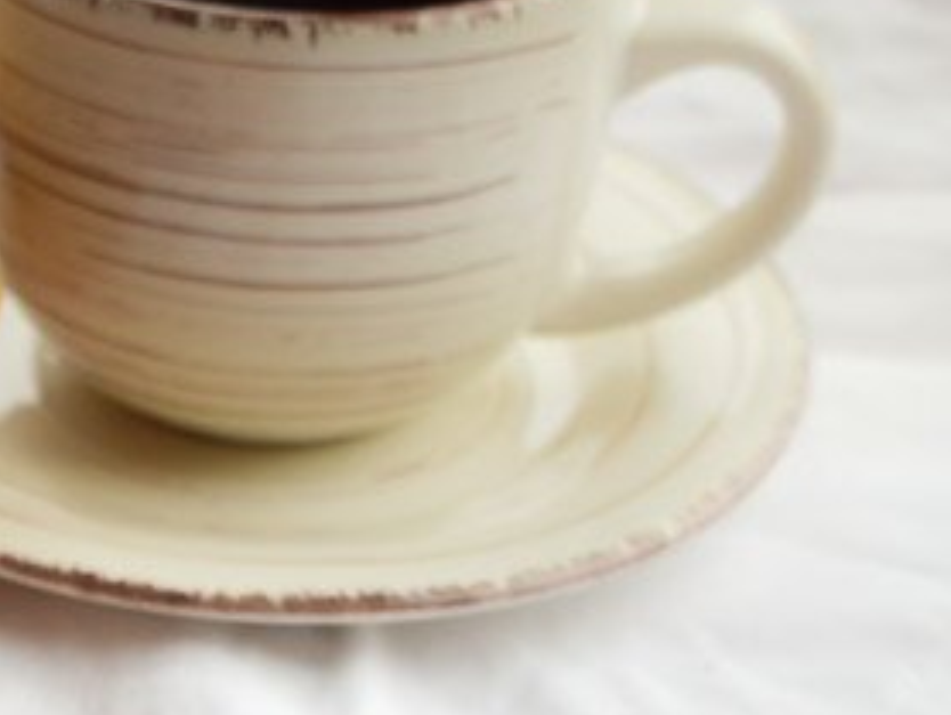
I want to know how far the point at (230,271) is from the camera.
29.7 inches
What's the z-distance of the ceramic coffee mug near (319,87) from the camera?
29.0 inches
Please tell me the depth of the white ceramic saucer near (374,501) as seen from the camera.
30.4 inches
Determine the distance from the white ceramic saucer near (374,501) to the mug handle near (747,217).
2.8 inches
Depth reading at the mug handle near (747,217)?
30.7 inches
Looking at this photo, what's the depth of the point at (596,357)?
31.7 inches
